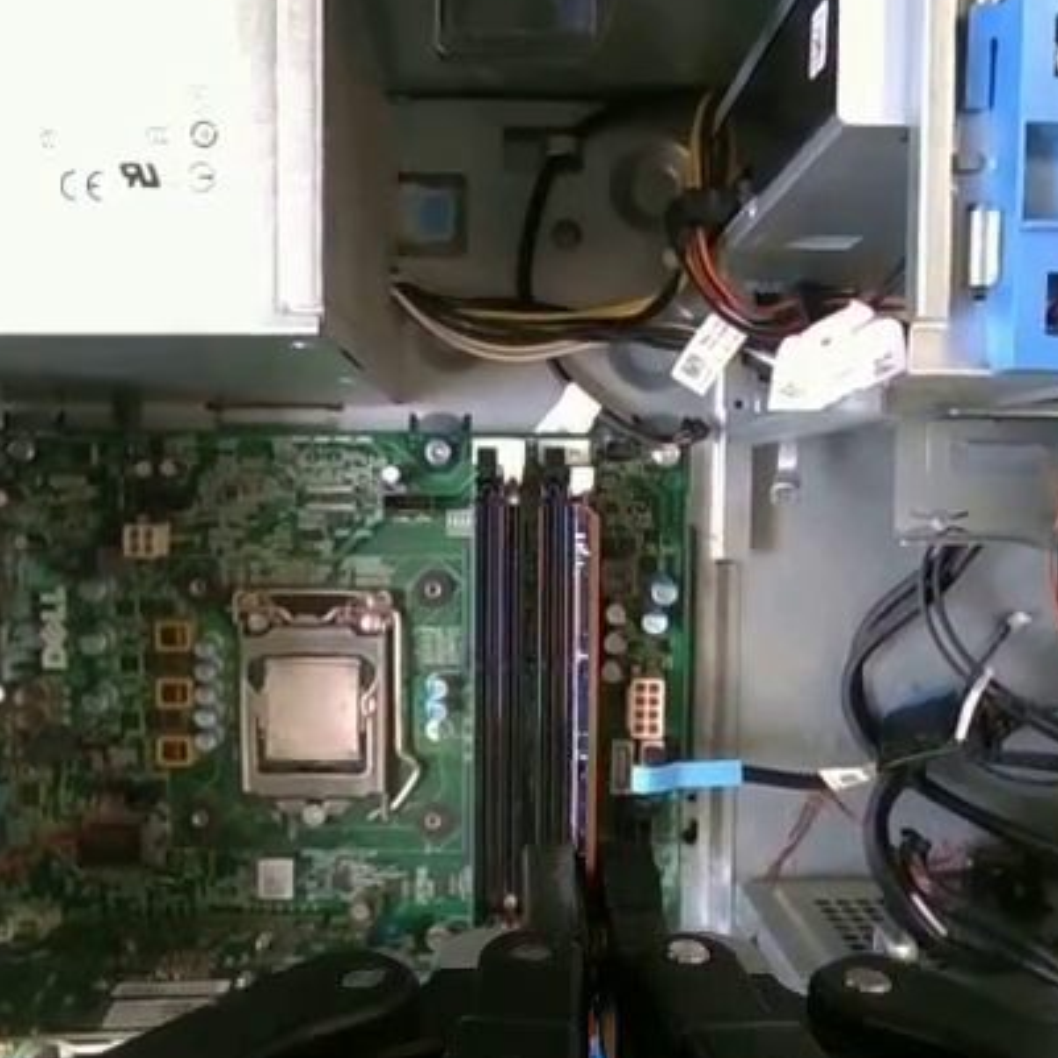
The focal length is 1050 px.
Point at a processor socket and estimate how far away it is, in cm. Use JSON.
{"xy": [320, 647], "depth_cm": 32.8}
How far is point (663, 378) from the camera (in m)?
0.341
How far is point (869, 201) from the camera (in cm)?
23.1
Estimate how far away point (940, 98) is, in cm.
17.9
